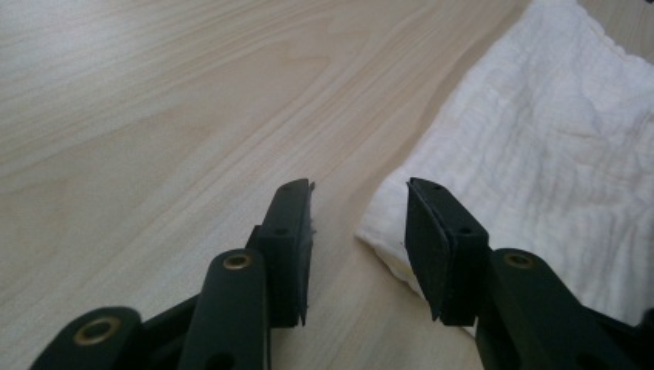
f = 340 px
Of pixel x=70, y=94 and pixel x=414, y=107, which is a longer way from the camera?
Pixel x=414, y=107.
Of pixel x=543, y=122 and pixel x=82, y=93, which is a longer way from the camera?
Pixel x=543, y=122.
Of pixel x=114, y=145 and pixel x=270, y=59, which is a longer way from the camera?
Pixel x=270, y=59.
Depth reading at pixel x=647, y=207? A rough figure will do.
0.18 meters.
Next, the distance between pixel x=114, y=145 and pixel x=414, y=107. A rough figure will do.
0.14 meters.
